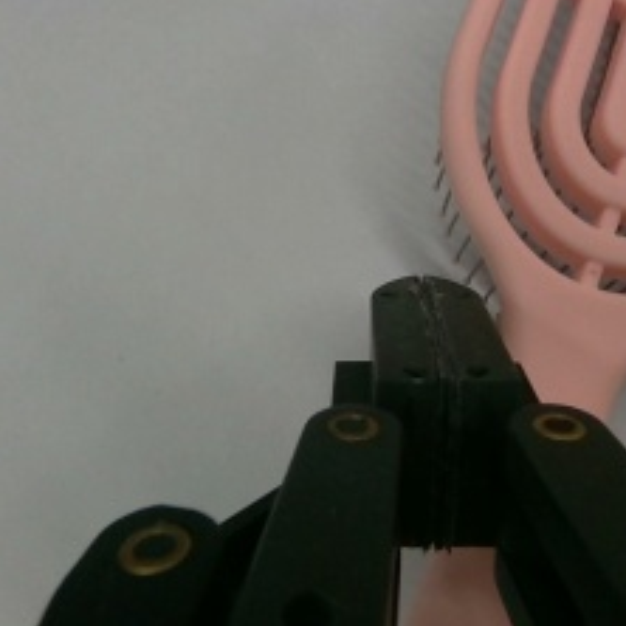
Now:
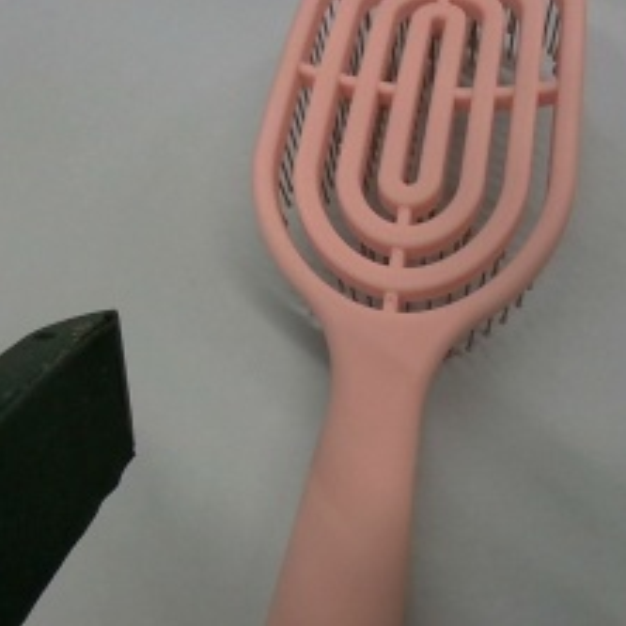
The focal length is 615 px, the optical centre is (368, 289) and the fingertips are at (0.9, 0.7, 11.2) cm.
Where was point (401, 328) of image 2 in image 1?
[601, 309]
